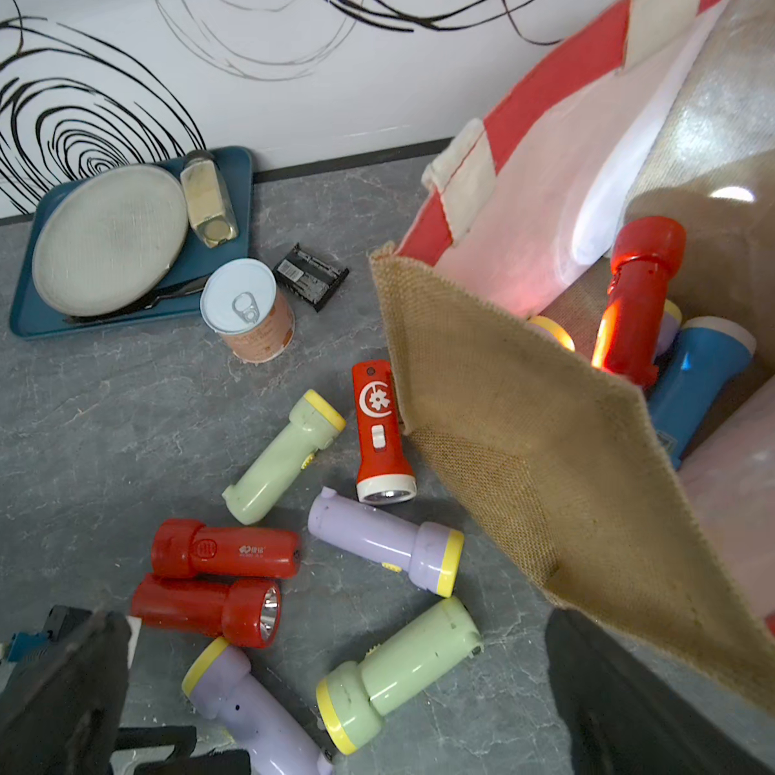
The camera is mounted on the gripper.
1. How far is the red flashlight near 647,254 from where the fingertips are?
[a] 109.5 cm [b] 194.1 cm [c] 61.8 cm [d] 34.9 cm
[d] 34.9 cm
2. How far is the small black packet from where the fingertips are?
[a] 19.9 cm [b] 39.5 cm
[b] 39.5 cm
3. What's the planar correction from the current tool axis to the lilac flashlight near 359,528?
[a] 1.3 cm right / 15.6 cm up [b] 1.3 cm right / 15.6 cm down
[b] 1.3 cm right / 15.6 cm down
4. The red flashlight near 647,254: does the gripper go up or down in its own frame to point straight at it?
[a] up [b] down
[a] up
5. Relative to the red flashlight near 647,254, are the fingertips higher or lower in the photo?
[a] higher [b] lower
[b] lower
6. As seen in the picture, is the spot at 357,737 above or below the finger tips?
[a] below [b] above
[a] below
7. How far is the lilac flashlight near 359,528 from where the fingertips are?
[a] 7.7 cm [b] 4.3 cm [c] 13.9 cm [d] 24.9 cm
[d] 24.9 cm
